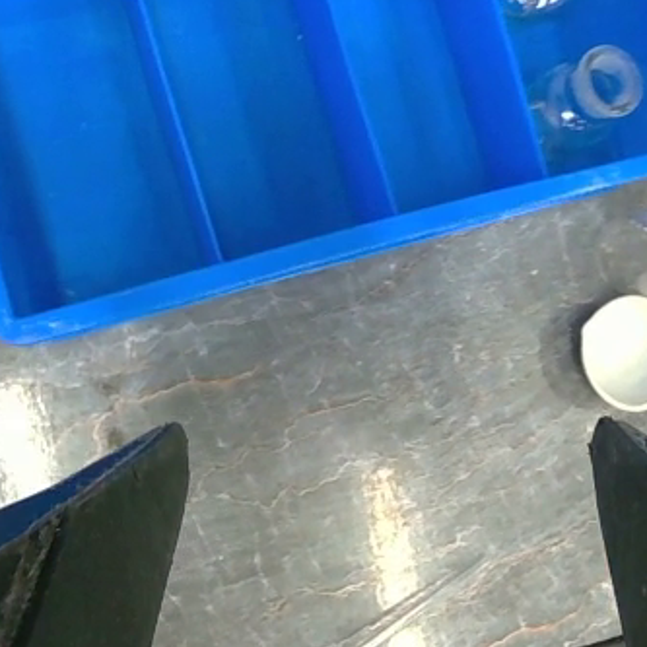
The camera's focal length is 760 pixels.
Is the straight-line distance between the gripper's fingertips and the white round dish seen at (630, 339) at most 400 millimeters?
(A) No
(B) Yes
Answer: (B)
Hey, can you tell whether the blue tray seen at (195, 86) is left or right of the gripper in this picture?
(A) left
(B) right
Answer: (A)
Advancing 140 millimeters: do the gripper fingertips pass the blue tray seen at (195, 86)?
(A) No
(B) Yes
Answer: (A)
